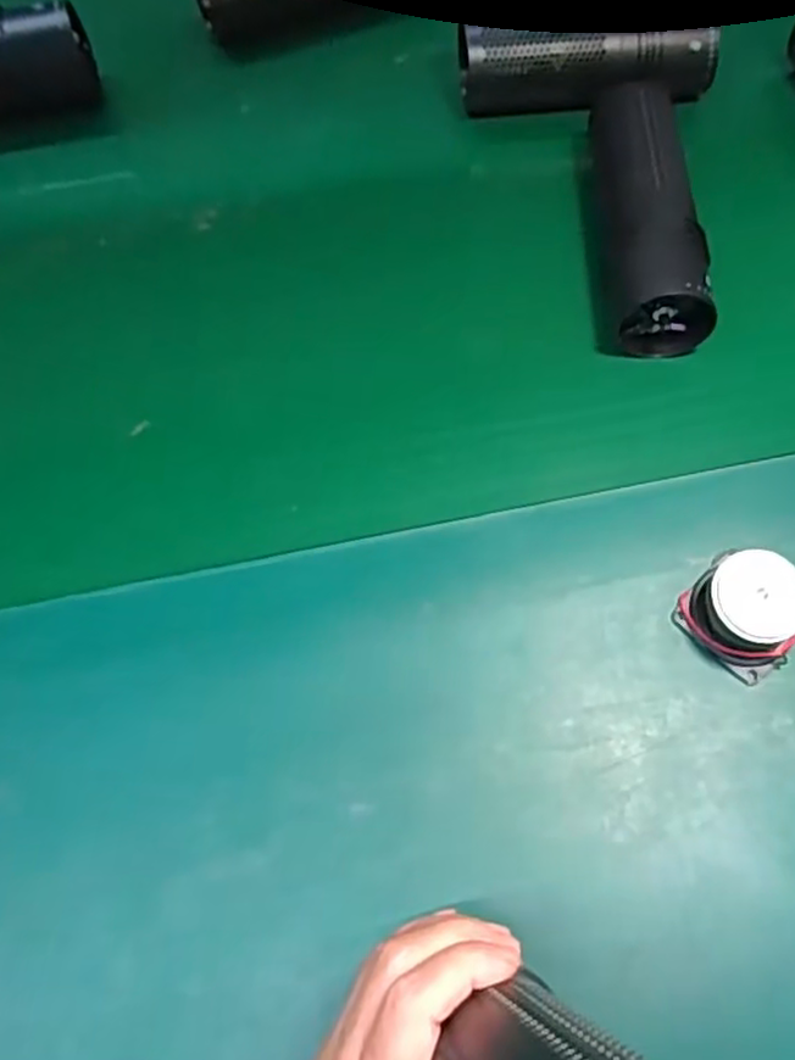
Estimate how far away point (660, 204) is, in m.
0.446
